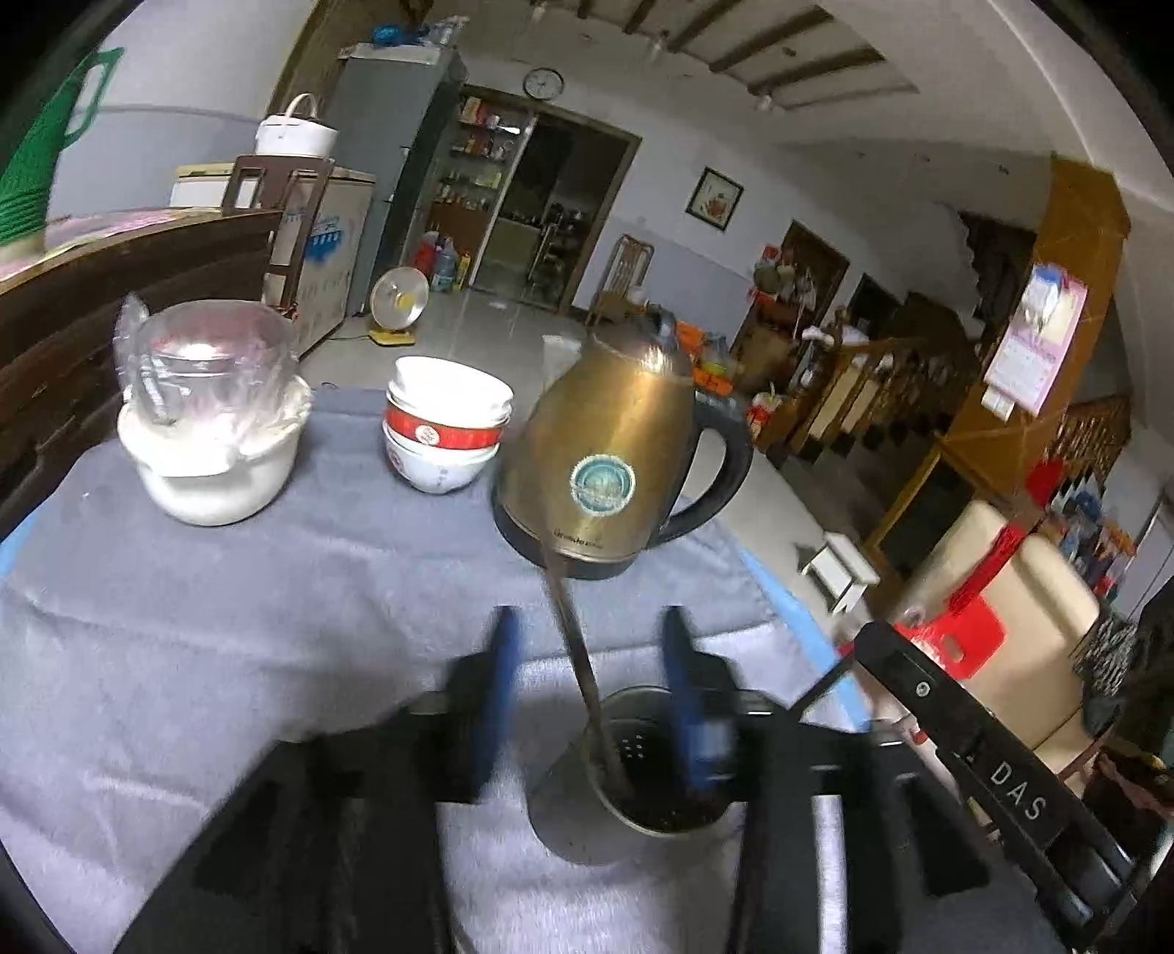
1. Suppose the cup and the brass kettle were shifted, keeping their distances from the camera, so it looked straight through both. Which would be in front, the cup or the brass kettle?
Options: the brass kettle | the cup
the cup
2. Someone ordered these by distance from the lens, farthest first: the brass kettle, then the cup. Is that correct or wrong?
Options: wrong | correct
correct
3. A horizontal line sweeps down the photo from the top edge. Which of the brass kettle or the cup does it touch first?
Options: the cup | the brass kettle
the brass kettle
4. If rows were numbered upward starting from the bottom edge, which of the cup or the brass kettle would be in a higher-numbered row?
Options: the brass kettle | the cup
the brass kettle
